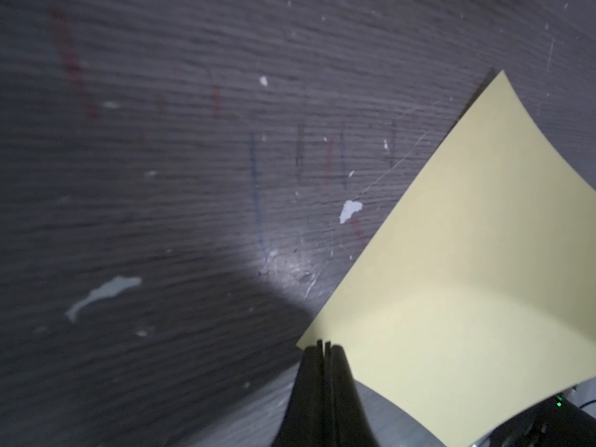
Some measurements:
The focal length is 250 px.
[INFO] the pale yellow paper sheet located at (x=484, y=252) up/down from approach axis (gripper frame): 2 cm up
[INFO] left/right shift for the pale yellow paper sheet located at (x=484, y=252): 8 cm right
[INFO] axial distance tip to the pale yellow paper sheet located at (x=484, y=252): 4 cm
